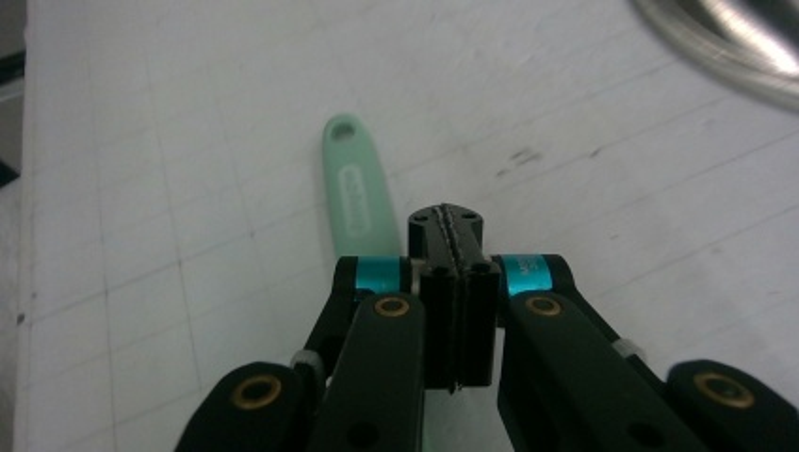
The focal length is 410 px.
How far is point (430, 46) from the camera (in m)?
0.15
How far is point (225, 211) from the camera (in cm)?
13.2
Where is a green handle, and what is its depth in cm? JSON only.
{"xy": [358, 202], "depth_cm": 12.8}
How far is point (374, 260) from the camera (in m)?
0.09
